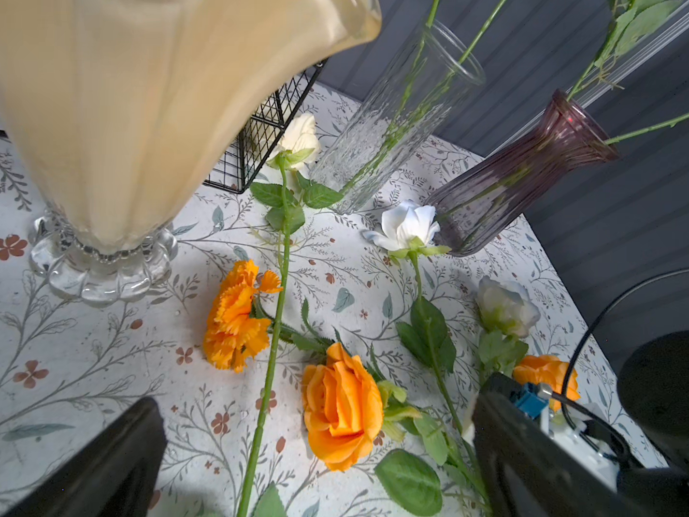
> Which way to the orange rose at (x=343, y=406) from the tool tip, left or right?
right
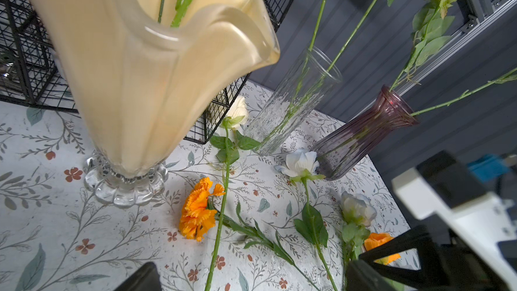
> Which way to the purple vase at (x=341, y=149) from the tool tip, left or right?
right
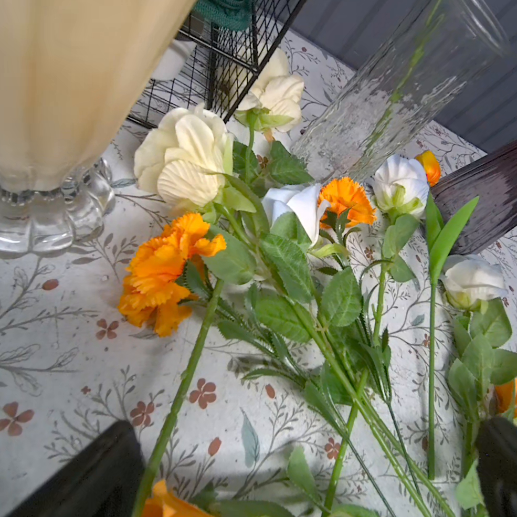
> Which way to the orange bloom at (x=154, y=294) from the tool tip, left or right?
left
